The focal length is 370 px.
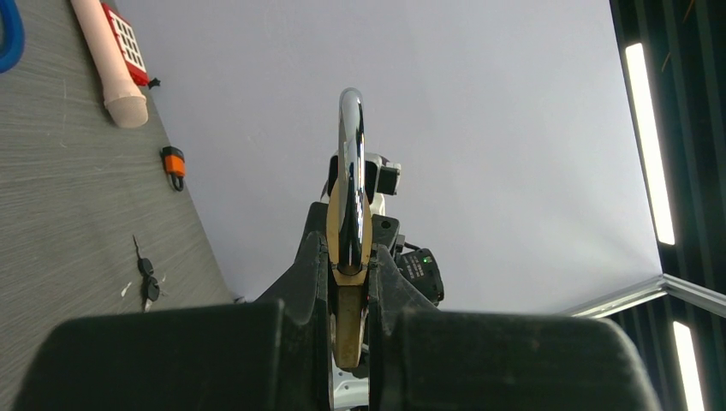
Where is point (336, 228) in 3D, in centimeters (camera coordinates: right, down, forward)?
(-0.8, 0.6, 10.9)

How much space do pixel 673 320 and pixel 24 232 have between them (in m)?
3.167

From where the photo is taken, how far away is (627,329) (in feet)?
9.061

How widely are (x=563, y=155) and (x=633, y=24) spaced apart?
6.042 ft

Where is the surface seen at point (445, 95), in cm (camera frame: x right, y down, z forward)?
(16.8, -22.6, 75.1)

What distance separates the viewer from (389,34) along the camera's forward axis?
0.722m

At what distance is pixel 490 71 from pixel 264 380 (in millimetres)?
823

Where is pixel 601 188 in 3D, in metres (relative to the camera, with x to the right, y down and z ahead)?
(0.530, -0.039, 0.815)

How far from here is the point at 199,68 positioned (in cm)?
69.2

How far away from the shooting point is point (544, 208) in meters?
0.807

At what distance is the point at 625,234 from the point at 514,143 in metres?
0.346

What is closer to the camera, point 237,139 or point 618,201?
point 237,139

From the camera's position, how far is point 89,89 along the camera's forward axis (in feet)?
1.539

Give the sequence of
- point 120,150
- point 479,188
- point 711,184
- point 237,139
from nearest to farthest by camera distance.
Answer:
point 120,150
point 237,139
point 479,188
point 711,184

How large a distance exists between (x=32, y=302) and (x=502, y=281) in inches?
30.89

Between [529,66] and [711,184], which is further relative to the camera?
[711,184]

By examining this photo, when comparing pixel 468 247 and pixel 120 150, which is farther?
pixel 468 247

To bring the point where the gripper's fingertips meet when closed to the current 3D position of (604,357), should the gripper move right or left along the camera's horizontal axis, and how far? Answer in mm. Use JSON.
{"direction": "right", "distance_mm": 24}

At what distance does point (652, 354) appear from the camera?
260.9 cm

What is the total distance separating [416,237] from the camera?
2.576 feet

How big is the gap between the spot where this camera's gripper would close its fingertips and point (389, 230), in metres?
0.133

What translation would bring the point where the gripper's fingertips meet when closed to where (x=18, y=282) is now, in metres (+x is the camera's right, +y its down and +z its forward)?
(-0.268, 0.041, 0.139)

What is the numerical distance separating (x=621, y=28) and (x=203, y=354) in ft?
9.029

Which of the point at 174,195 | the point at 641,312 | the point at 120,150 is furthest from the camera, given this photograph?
the point at 641,312

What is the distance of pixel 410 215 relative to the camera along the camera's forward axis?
777 millimetres

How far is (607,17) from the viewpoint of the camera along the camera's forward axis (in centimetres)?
76.4

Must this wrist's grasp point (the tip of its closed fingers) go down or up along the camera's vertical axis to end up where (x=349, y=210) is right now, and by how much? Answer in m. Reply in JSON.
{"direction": "up", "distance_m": 0.017}
